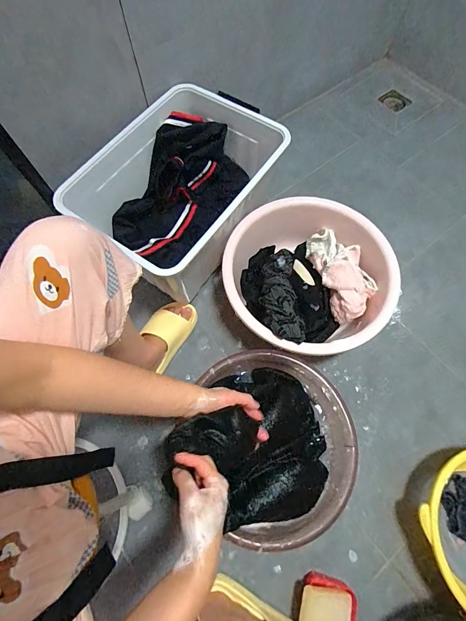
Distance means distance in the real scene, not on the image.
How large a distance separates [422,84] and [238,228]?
935 mm

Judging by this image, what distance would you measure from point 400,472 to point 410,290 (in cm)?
44.4

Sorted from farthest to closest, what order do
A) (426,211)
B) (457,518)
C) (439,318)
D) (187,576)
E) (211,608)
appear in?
1. (426,211)
2. (439,318)
3. (457,518)
4. (211,608)
5. (187,576)

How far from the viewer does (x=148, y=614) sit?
341 millimetres

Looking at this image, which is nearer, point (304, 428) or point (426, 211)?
point (304, 428)

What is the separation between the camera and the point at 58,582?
1.213 ft

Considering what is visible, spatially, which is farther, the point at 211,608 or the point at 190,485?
the point at 211,608

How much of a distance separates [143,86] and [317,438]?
2.839 feet

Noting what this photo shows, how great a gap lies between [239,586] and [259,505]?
0.189m

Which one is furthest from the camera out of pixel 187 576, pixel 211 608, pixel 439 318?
pixel 439 318

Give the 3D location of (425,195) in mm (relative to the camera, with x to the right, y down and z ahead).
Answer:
(599, -367, 982)

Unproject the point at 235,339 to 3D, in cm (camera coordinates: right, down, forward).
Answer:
(0.4, 6.5, 81.6)

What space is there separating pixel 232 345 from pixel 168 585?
0.503m

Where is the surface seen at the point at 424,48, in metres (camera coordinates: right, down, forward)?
(0.639, -0.885, 1.018)

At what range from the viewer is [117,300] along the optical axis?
1.670 ft

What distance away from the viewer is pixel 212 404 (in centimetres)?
50.6

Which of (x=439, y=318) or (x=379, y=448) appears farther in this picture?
(x=439, y=318)

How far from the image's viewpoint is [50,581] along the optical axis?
0.363 metres

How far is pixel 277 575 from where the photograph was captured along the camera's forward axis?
0.652 meters

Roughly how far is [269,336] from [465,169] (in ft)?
2.909

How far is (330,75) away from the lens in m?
1.041

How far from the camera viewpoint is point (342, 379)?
781mm

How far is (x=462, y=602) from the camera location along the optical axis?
0.566 meters
